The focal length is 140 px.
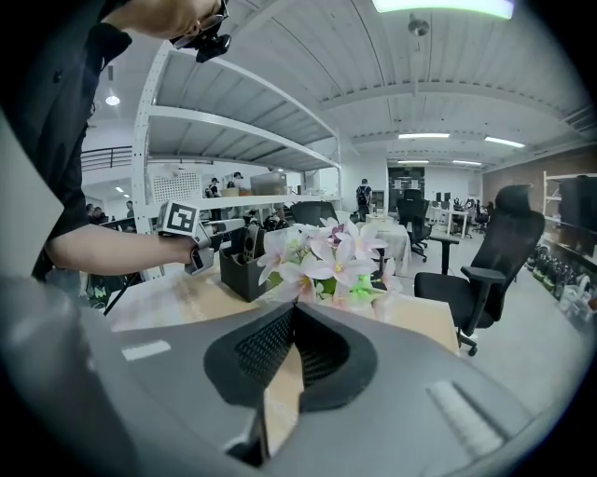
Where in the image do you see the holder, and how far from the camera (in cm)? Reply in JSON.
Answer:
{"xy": [239, 272], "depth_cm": 32.5}

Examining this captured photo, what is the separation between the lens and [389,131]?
9.406 ft

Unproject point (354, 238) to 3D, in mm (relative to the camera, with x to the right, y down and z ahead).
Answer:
(80, 7, 184)

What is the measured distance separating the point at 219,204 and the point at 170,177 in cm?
42.4

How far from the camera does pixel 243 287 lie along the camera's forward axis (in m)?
0.319

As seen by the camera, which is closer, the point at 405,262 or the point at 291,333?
the point at 291,333

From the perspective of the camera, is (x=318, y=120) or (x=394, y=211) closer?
(x=318, y=120)

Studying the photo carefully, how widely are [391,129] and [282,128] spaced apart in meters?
3.260

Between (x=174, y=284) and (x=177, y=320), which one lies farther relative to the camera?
(x=174, y=284)

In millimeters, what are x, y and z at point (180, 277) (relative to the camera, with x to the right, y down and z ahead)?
(-425, 164, 425)

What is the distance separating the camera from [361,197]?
11.978ft

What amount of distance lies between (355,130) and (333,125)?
91.2 cm

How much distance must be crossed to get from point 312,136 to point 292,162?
583 millimetres

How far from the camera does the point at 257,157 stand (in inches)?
49.97

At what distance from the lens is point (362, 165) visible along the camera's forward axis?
172.82 inches

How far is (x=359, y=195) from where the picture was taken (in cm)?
368.2

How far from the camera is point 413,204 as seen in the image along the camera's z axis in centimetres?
172.1

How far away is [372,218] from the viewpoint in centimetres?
142.7
